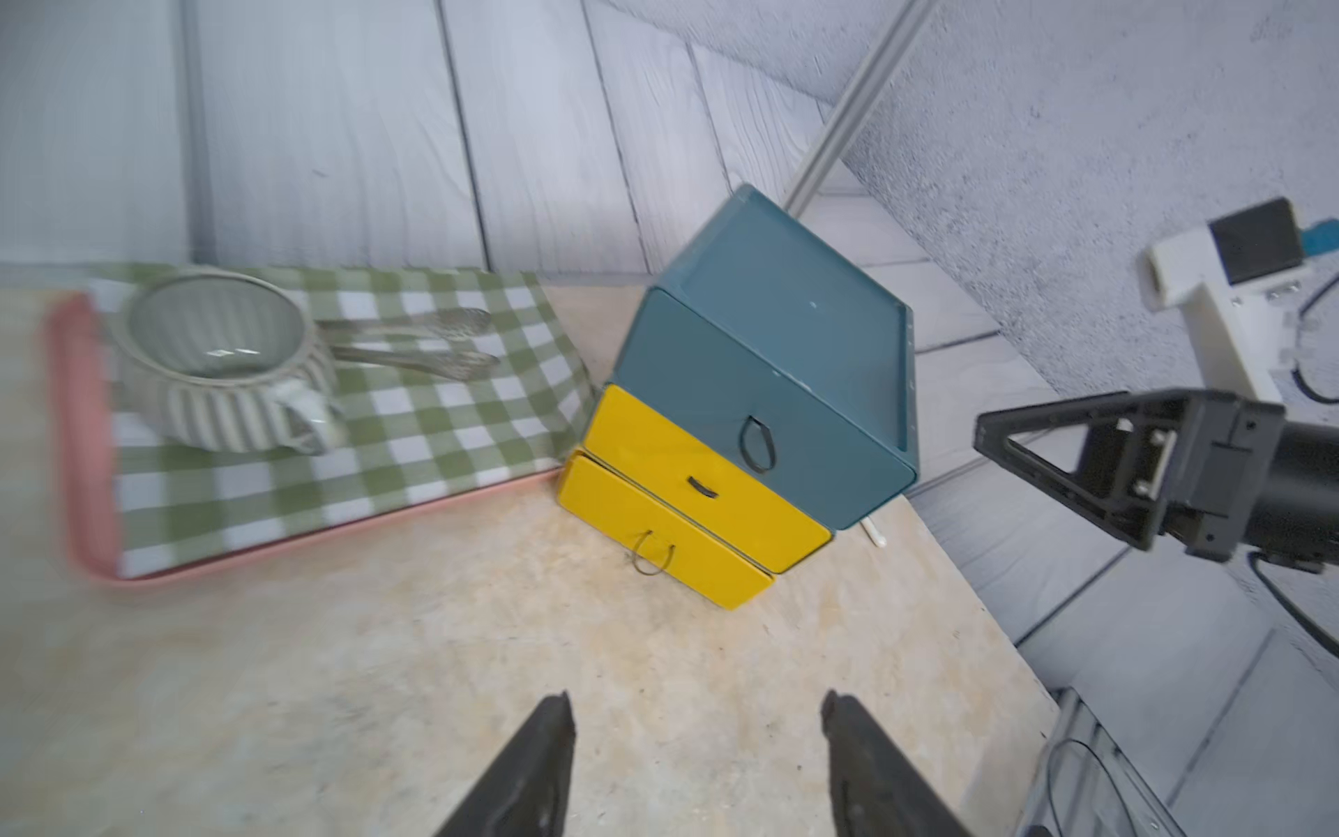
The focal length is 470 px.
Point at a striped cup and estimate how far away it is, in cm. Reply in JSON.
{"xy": [253, 381], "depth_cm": 27.1}
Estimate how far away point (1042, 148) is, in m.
0.549
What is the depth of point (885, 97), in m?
0.655
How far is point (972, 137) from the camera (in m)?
0.597
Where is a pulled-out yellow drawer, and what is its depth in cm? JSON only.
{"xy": [671, 545], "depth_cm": 38.8}
